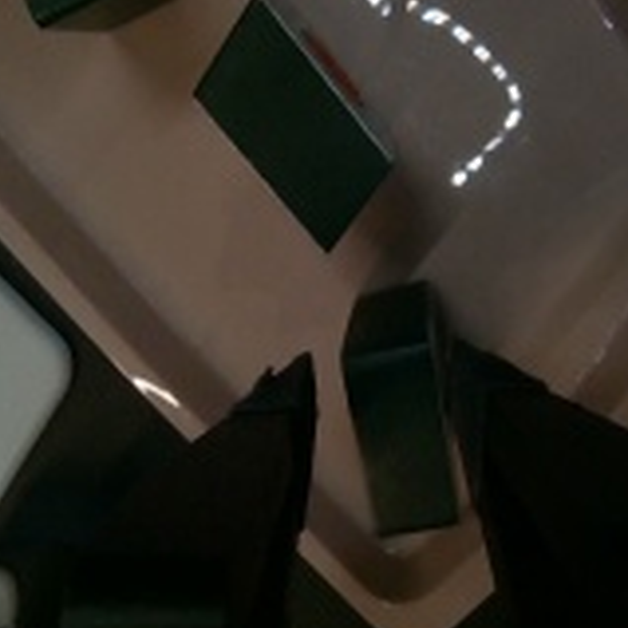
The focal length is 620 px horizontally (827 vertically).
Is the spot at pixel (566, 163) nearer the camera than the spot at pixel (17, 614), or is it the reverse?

spot at pixel (566, 163)

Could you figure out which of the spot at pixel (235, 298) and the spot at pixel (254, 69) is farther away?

spot at pixel (235, 298)

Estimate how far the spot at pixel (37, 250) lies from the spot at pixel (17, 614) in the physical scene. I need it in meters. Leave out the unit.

0.08

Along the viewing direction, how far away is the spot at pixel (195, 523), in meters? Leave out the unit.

0.08

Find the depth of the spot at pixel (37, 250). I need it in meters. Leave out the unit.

0.18

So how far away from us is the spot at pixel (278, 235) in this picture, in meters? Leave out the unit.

0.18

